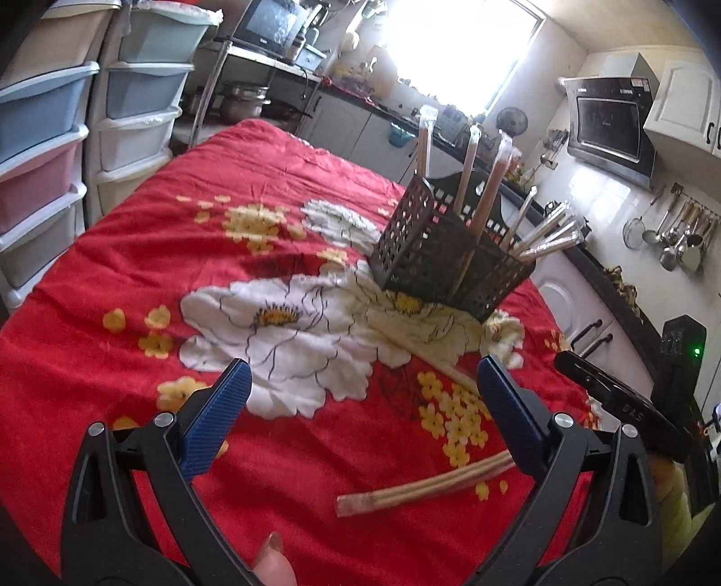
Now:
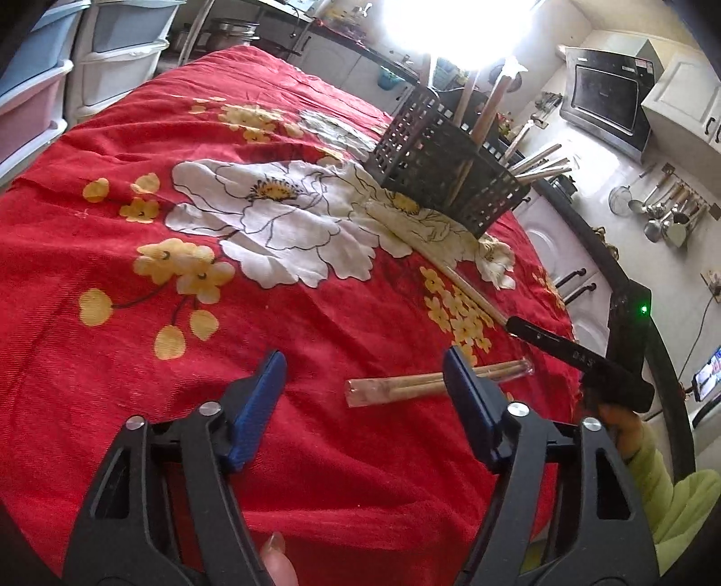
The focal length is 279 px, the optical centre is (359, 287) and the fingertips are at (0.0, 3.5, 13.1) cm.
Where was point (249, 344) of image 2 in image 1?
[252, 468]
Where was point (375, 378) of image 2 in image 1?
[362, 493]
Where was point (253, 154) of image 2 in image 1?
[257, 268]
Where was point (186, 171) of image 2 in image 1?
[192, 304]
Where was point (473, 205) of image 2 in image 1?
[478, 291]
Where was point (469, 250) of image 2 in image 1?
[473, 339]
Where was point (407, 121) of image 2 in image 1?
[406, 218]
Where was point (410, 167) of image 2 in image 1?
[411, 266]
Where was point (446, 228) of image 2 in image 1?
[449, 321]
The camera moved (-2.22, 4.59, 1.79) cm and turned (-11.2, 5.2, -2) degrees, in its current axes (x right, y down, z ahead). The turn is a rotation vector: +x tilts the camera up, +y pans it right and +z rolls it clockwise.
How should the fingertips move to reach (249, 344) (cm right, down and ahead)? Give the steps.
In image 1: (252, 468)
Lens distortion: too large to triangulate
Depth by eye ~ 11.1 cm
Right of the camera ~ -4.7 cm
Down from the camera ~ 2.4 cm
From the fingertips = (right, down, depth) - fingertips = (-4.7, 2.4, 11.1) - (0.0, 3.5, 13.1) = (-4.7, -1.1, -2.0) cm
Would the fingertips close on that exact spot? maybe
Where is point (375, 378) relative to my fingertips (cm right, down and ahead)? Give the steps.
In image 1: (362, 493)
Lens distortion: significant, but it mostly cancels in the depth
Without the rotation = (362, 493) rotated by (11.2, -5.2, 2) degrees = (332, 419)
Disparity in x = 332 - 375 = -43 px
Pixels from centre = 332 - 359 = -27 px
Depth = (focal length * move right - pixels from centre * move ahead) / disparity = (279 * (-2.22) - (-27) * 1.79) / (-43) = (-619.38 - (-48.33)) / (-43) = -571.05 / (-43) = 13.3 cm
Right of the camera ~ 0.8 cm
Down from the camera ~ 4.5 cm
From the fingertips = (right, down, depth) - fingertips = (0.8, 4.5, 13.3) - (0.0, 3.5, 13.1) = (0.8, 1.0, 0.2) cm
Would the fingertips close on that exact spot? maybe
